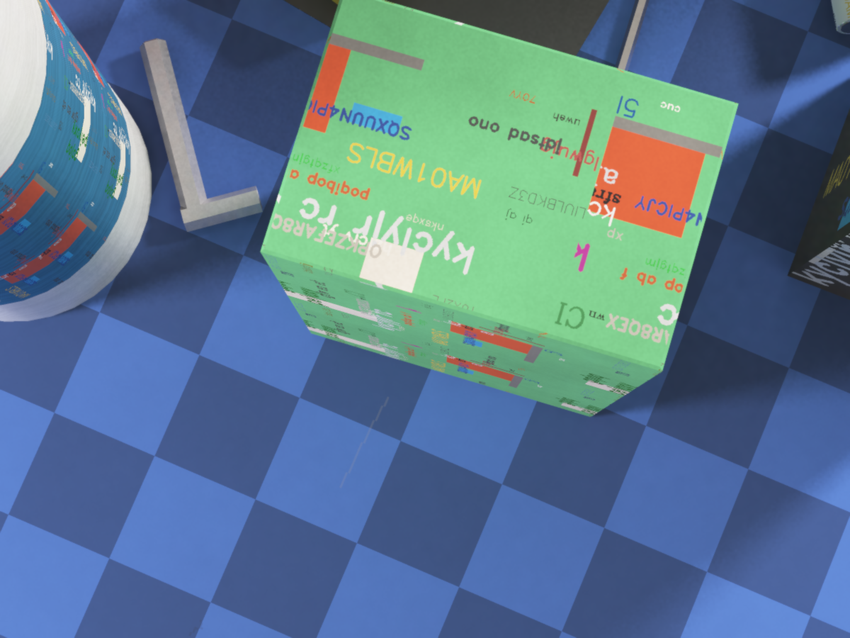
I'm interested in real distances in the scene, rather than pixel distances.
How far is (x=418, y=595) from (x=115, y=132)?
0.569ft

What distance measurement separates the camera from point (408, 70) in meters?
0.388

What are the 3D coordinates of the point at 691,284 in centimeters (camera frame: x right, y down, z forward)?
(8.7, -1.1, 55.4)

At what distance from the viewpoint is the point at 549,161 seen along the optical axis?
38.5 centimetres

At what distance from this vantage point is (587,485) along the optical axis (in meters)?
0.546

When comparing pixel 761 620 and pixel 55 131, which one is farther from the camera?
pixel 761 620

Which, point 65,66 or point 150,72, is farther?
point 150,72

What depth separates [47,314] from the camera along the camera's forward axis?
54.7cm

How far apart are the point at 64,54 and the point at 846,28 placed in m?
0.260

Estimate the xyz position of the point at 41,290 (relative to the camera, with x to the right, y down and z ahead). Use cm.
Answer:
(-11.5, -0.8, 51.0)

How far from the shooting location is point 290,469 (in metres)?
0.547

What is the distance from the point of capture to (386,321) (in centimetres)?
44.9

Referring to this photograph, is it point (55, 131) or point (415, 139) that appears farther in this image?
point (55, 131)

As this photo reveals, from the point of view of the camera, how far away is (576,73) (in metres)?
0.388

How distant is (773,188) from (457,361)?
132 mm

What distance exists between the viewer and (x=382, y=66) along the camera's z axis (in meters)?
0.388

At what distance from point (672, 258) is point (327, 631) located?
21.3cm

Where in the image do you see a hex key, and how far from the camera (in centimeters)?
(183, 149), 55.1 centimeters
